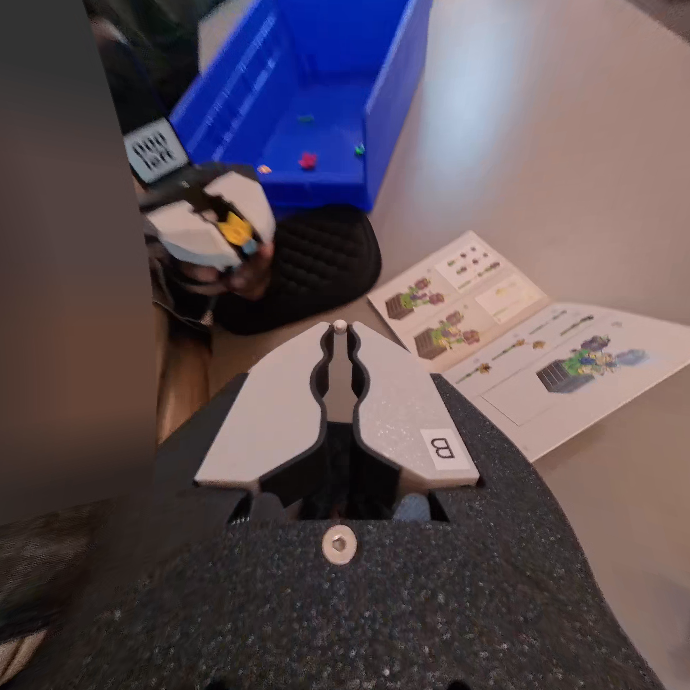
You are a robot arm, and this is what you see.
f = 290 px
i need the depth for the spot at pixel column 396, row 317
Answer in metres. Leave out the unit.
0.263
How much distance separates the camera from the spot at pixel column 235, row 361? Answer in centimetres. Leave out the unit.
29.2
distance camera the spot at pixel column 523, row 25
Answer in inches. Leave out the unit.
14.6
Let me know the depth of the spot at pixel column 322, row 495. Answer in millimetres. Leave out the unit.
210
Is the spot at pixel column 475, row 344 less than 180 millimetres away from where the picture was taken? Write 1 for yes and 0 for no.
0
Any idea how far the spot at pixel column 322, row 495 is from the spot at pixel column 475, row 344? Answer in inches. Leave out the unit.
6.6
